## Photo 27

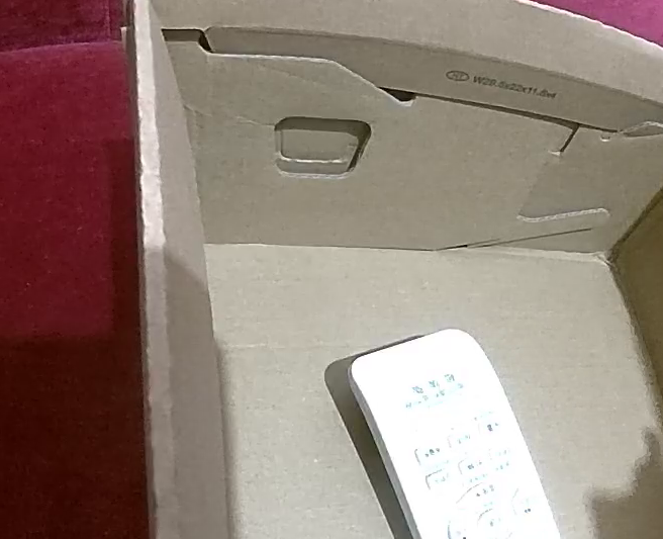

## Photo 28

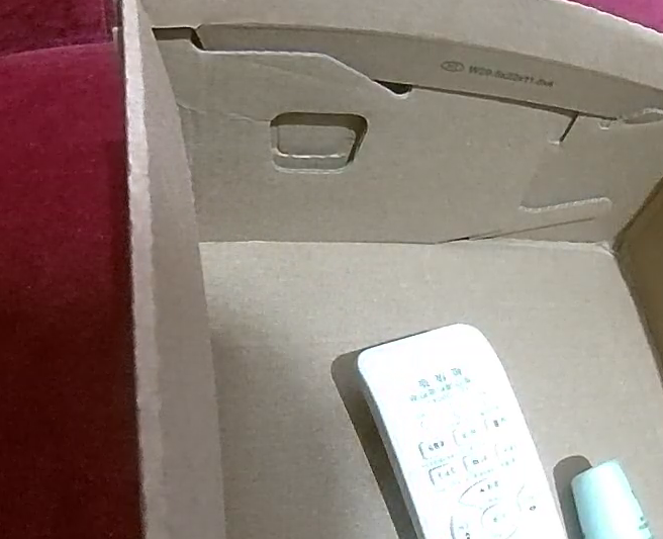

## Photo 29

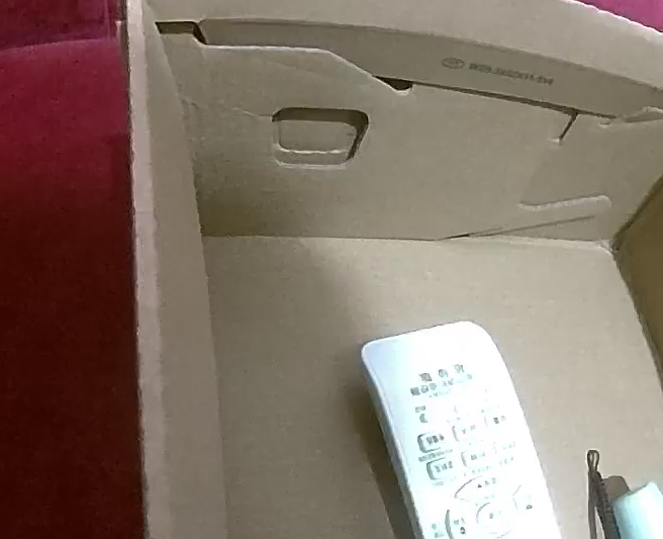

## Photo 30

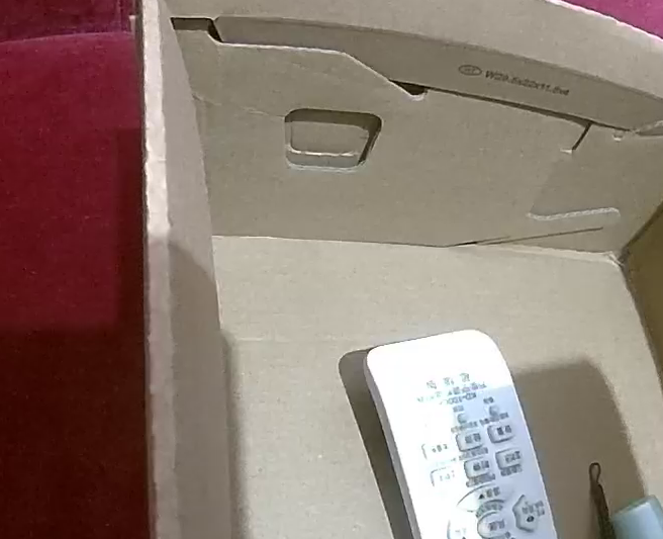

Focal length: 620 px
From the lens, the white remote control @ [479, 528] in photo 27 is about 16.8 cm away.
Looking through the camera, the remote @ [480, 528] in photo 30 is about 16.6 cm away.
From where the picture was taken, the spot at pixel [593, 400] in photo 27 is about 23.2 cm away.
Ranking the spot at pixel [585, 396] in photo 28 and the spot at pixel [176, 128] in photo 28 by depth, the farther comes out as the spot at pixel [585, 396] in photo 28.
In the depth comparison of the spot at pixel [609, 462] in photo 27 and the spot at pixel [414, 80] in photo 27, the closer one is the spot at pixel [414, 80] in photo 27.
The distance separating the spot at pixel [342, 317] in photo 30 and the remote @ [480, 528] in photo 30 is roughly 8.7 cm.
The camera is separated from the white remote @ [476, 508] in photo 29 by 16.9 cm.
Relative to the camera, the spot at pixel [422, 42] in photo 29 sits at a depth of 17.4 cm.
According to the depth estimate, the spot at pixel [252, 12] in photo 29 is 15.5 cm from the camera.
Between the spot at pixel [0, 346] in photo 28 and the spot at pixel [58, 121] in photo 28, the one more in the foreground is the spot at pixel [0, 346] in photo 28.
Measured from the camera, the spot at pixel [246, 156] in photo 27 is 19.7 cm away.
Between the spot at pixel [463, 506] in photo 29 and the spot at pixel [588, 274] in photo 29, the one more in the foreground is the spot at pixel [463, 506] in photo 29.
